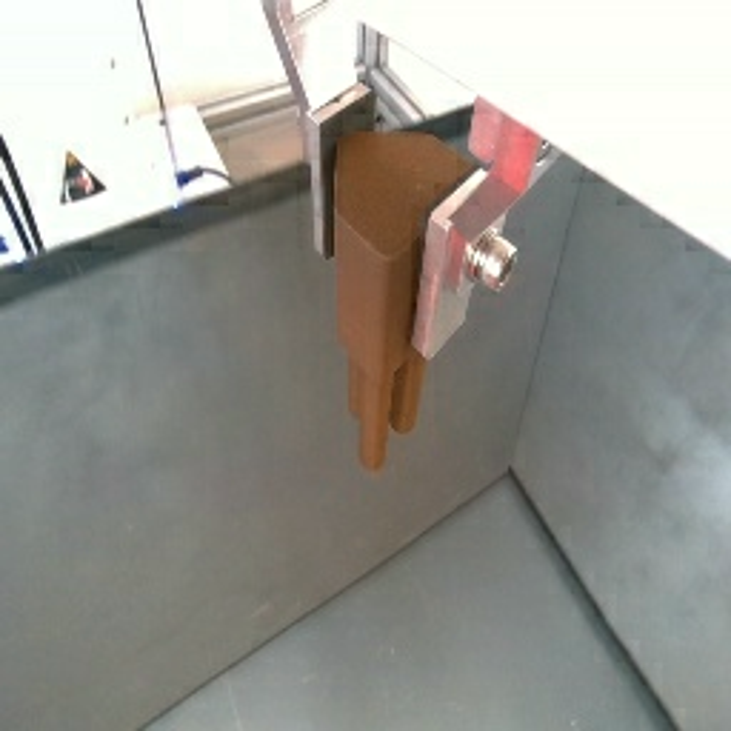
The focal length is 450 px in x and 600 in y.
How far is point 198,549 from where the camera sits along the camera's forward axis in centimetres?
28.3

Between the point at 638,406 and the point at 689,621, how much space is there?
4.33 inches

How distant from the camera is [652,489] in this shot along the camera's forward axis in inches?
12.37

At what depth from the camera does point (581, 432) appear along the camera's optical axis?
348mm

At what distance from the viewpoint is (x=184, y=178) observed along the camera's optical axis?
488 millimetres

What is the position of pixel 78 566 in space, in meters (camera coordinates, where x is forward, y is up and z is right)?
(0.258, -0.087, -0.162)

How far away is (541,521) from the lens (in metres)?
0.365

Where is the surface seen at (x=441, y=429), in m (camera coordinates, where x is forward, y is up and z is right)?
(0.346, -0.035, 0.065)

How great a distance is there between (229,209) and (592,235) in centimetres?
28.3

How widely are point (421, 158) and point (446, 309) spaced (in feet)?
0.118

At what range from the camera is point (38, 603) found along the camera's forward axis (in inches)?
9.90

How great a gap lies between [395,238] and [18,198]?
35.9 centimetres

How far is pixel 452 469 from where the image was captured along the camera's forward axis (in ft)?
1.162

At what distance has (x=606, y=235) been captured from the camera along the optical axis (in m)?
0.354

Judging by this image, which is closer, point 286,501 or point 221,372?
point 221,372

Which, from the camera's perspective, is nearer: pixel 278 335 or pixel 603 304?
pixel 278 335

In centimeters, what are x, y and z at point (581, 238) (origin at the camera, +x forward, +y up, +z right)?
(36.7, 8.1, 18.5)

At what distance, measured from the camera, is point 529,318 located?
0.369 m

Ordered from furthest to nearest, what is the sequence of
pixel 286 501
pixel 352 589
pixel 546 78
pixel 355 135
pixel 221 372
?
pixel 352 589 → pixel 286 501 → pixel 221 372 → pixel 355 135 → pixel 546 78

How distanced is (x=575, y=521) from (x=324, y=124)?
31.0 cm

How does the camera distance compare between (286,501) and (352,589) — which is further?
(352,589)

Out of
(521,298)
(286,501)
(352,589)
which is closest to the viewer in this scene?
(286,501)

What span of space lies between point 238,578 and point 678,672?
29.3 cm
